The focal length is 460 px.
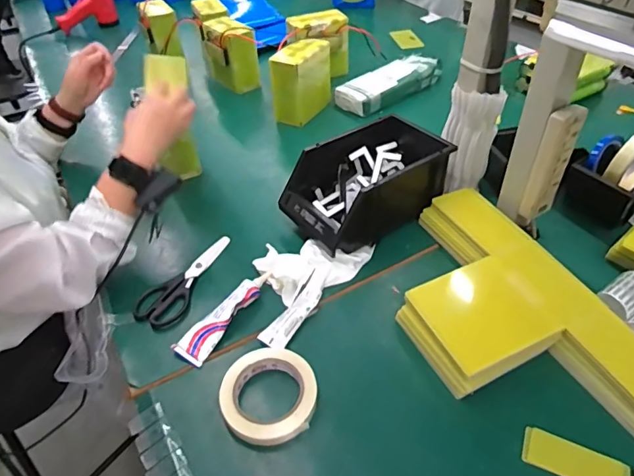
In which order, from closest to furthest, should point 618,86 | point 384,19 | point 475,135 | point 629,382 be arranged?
point 629,382 → point 475,135 → point 618,86 → point 384,19

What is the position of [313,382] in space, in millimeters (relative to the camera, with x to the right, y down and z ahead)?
(-4, 172, 549)

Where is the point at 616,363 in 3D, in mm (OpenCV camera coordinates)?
(341, 143, 525)

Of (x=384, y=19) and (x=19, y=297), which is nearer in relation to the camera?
(x=19, y=297)

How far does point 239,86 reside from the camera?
3.858 feet

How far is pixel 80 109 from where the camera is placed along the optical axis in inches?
36.02

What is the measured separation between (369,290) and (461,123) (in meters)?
0.297

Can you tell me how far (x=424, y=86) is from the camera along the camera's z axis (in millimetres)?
1125

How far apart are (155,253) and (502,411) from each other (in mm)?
551

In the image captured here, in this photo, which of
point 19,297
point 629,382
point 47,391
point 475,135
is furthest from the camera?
point 47,391

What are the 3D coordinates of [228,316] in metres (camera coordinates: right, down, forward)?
(-0.118, 0.105, 0.619)

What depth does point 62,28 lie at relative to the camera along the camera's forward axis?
1531 mm

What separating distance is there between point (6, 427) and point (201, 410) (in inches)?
19.36

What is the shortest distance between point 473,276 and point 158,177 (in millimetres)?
462

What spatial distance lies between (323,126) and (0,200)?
0.639m

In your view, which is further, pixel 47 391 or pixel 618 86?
pixel 618 86

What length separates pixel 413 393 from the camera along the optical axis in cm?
56.5

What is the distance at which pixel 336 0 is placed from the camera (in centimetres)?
158.2

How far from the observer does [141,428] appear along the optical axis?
1.745 ft

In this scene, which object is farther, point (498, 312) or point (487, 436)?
point (498, 312)

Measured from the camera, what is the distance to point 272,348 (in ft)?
1.942

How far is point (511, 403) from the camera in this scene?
542 mm

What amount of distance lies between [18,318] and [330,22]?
916 mm
